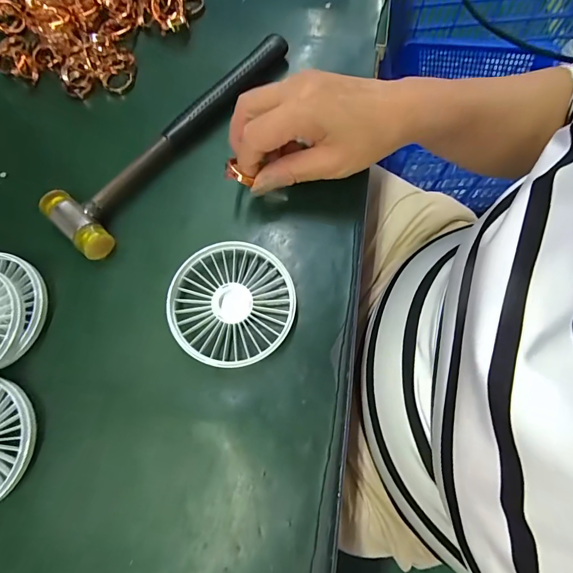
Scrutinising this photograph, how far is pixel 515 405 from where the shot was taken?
7.25 inches

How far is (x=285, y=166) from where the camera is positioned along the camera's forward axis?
0.820 ft

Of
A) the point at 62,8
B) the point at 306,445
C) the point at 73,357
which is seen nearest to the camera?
the point at 306,445

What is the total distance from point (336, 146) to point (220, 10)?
225 mm

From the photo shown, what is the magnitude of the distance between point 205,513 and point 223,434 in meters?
0.05

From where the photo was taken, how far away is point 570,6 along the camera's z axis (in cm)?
89.8

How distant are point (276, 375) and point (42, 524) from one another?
0.577 ft

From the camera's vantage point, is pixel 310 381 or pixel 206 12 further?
pixel 206 12

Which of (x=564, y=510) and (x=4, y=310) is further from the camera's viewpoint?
(x=4, y=310)

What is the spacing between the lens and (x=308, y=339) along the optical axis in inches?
10.28

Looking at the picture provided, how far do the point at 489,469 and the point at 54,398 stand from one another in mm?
280

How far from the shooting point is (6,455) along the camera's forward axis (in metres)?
0.24

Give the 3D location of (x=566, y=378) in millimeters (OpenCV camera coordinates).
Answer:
(132, 43, 170)

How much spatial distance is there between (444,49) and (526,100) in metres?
0.83

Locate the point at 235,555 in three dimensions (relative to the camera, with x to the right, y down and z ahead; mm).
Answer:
(-32, 169, 228)

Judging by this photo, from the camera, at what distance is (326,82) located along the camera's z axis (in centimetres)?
22.3

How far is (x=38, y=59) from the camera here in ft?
1.08

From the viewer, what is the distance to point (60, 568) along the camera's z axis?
0.735 ft

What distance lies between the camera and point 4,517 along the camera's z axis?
9.20 inches

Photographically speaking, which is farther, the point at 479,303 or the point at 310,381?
the point at 310,381

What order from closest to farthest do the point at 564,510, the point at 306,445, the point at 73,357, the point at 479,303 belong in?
the point at 564,510 → the point at 479,303 → the point at 306,445 → the point at 73,357

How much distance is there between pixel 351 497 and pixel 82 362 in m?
0.28

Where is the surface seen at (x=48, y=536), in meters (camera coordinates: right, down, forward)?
(-0.151, 0.159, 0.230)
